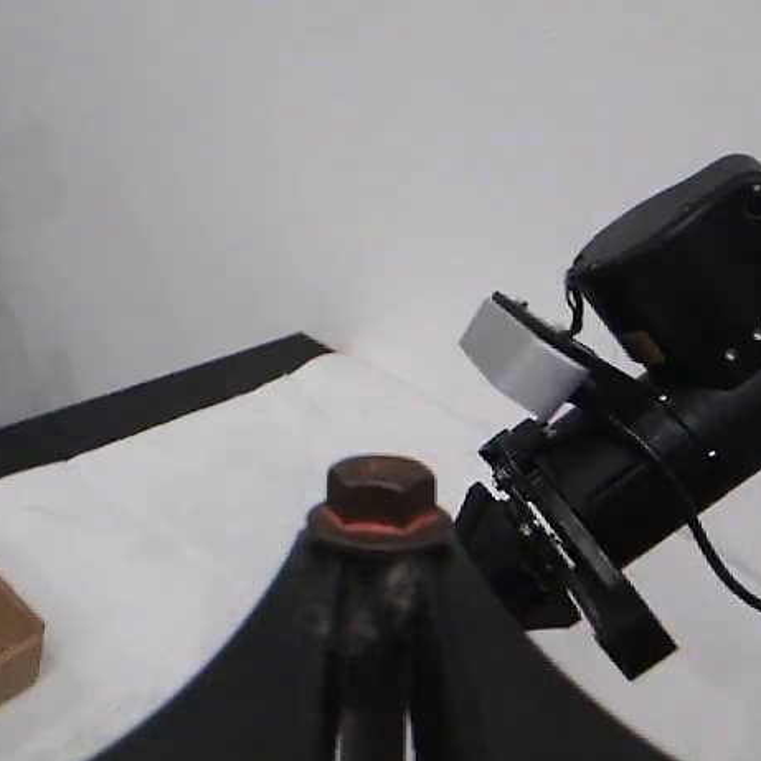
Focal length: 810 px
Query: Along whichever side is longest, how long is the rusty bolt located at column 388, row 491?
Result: 15 mm
